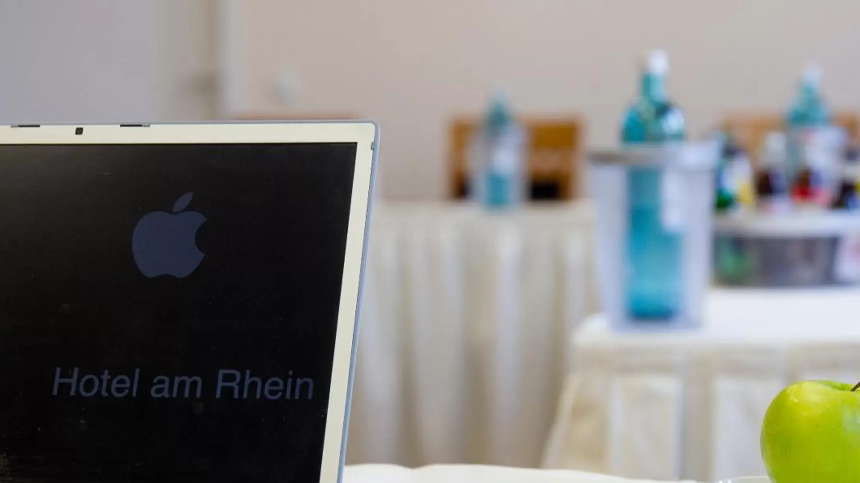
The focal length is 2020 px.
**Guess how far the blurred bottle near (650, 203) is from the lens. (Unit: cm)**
It's about 189.5 cm away.

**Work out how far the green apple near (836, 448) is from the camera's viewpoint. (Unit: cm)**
Close to 116.7 cm.

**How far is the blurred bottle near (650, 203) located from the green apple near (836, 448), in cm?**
It's about 75.3 cm.

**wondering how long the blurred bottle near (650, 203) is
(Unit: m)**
around 0.253 m

